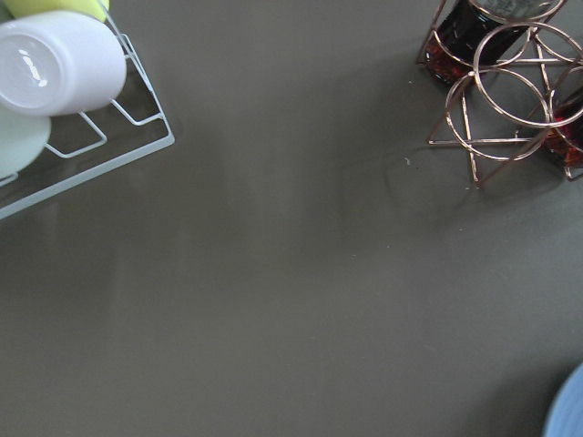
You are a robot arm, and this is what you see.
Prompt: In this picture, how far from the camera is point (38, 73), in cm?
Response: About 25.5 cm.

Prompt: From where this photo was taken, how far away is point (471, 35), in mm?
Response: Roughly 349 mm from the viewpoint.

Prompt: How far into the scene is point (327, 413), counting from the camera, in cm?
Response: 34.8 cm, roughly.

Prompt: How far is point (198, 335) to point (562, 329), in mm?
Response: Around 315 mm, point to point.

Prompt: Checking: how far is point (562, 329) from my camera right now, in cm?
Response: I'd say 36.6 cm.

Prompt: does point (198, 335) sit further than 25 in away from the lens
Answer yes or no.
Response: no

